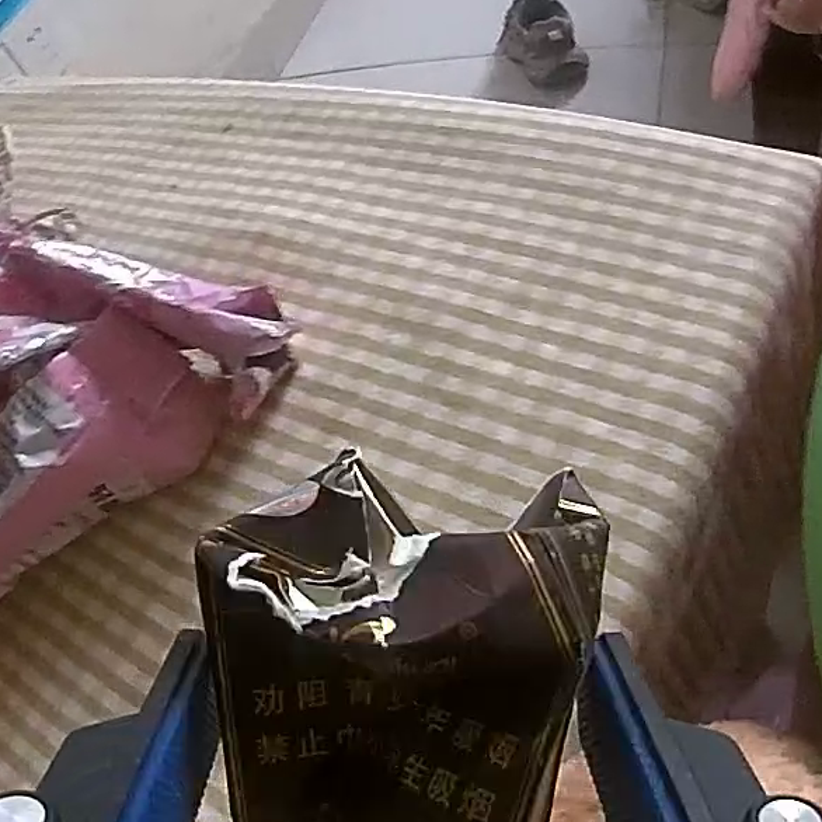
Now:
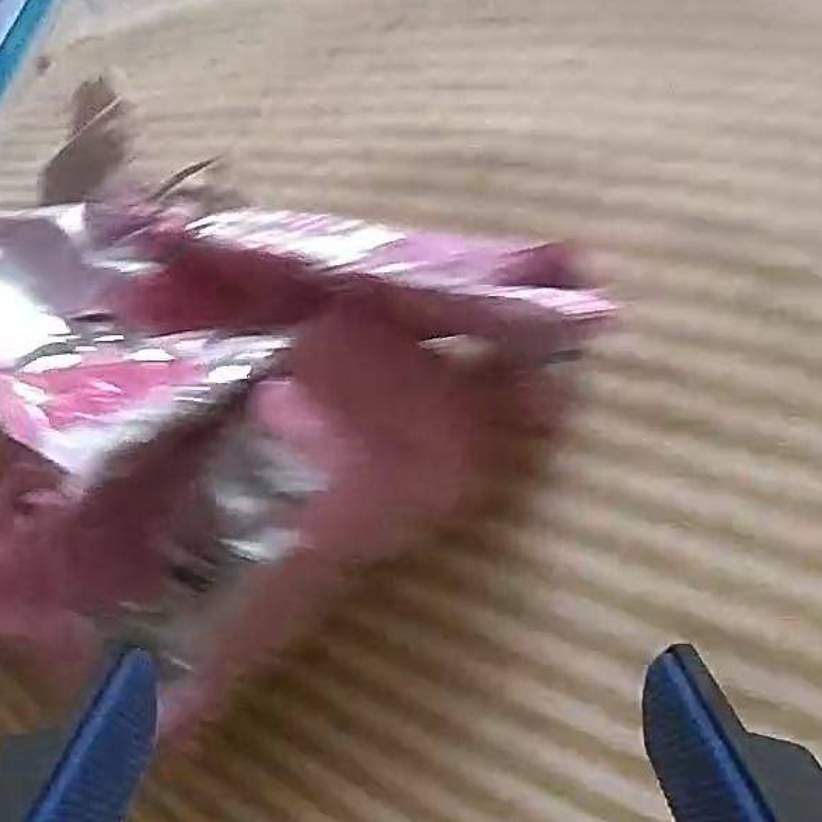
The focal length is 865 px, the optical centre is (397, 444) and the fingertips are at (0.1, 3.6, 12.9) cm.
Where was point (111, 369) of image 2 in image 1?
out of view
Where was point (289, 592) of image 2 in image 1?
[50, 500]
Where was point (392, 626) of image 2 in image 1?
[122, 551]
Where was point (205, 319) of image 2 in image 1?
[30, 309]
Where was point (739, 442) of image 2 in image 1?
[379, 443]
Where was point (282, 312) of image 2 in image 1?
[82, 314]
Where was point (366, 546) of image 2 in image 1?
[110, 481]
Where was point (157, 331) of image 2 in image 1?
out of view
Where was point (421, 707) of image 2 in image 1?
[133, 610]
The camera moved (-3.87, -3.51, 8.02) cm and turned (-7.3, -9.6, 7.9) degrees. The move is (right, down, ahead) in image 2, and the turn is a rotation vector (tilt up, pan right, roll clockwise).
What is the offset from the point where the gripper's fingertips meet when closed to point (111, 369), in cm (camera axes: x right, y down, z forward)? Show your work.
In image 1: out of view, so can't triangulate
Estimated depth ≈ 16.8 cm
Right of the camera ≈ -5.8 cm
Down from the camera ≈ -1.5 cm
From the fingertips = (right, down, depth) − fingertips = (-5.8, -1.5, 16.8) − (0.1, 3.6, 12.9) = (-5.9, -5.1, 3.9) cm
Between the fingers? no
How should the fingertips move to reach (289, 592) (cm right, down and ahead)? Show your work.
In image 1: (50, 500)
Lens distortion: large, but it mostly cancels out here
Without the rotation = (50, 500) rotated by (7.3, 9.6, -7.9) degrees = (212, 425)
Shift in y = 425 − 592 = -167 px
Pixels from centre = 425 − 444 = -19 px
Depth = (focal length × move down − pixels from centre × move ahead) ÷ shift = (865 × (-3.51) − (-19) × 8.02) ÷ (-167) = (-3036.15 − (-152.38)) ÷ (-167) = -2883.77 ÷ (-167) = 17.3 cm
Right of the camera = (x − centre x) × depth ÷ focal length = (289 − 397) × 17.3 ÷ 865 = -2.2 cm
Down from the camera = (y − centre y) × depth ÷ focal length = (592 − 444) × 17.3 ÷ 865 = 3.0 cm
From the fingertips = (right, down, depth) − fingertips = (-2.2, 3.0, 17.3) − (0.1, 3.6, 12.9) = (-2.3, -0.6, 4.4) cm
Between the fingers? no
